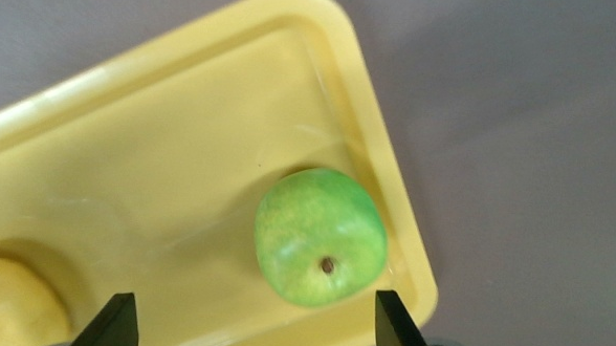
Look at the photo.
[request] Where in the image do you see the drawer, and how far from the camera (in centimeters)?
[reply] I can't find the drawer in this picture.
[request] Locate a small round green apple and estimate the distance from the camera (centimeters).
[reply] (321, 237), 22 centimeters
